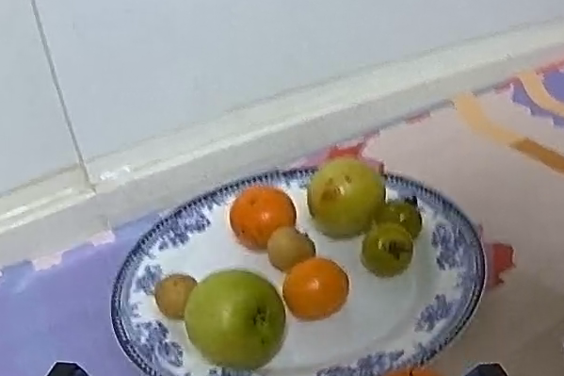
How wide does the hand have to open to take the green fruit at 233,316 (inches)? 2 inches
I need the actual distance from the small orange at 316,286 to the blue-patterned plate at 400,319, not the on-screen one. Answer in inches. 2 inches
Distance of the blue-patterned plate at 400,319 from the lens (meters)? 0.29 meters
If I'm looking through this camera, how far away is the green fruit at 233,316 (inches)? 10 inches
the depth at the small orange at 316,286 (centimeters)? 30 centimeters
